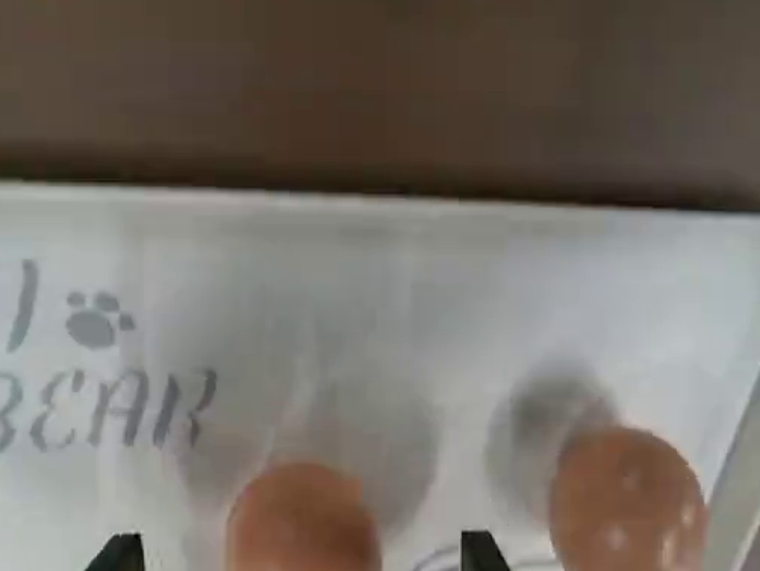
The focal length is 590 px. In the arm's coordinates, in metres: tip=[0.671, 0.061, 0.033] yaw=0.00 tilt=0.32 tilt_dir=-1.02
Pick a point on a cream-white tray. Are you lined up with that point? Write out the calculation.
Cream-white tray: at (353, 300)
Spot straight below the gripper: (307, 539)
Error right in the picture ≈ 0.016 m
Error up in the picture ≈ 0.058 m
Picture right, in the arm's axes = (cos(yaw), sin(yaw)) = (cos(0.00), sin(0.00)) = (1.000, 0.000)
Picture up, in the arm's axes = (-sin(yaw), cos(yaw)) = (0.000, 1.000)
Move = error right × picture right + error up × picture up = 0.016 × (1.000, 0.000) + 0.058 × (0.000, 1.000) = (0.016, 0.058) m
New position = tip + move = (0.671, 0.061) + (0.016, 0.058) = (0.687, 0.119) m
Length of the move = √(0.016² + 0.058²) = 0.060 m
Lined up (within 0.02 m)? 0.060 ≥ 0.02, so no
